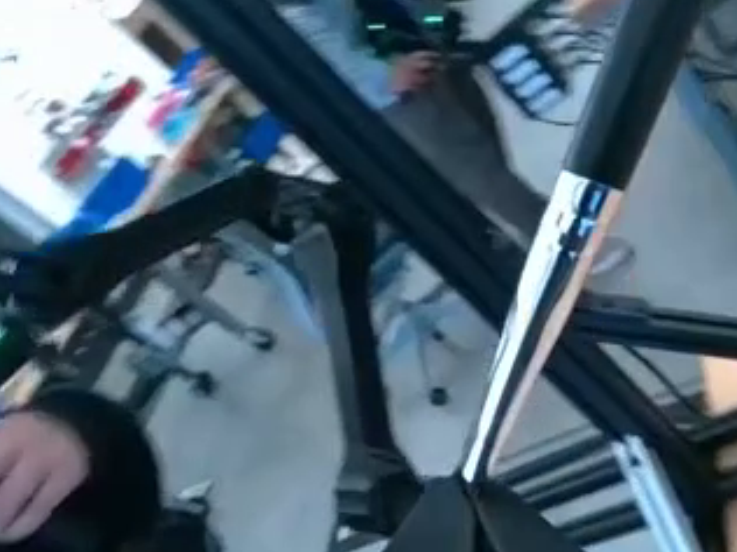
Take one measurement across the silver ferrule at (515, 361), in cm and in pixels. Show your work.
Real span ≈ 4.1 cm
Endpoints: (466, 477), (592, 182)
Span in pixels = sqrt((592 - 466)^2 + (477 - 182)^2) = 321 px
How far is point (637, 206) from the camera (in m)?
2.45
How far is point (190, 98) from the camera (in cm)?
508.1
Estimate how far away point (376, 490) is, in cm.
66.2
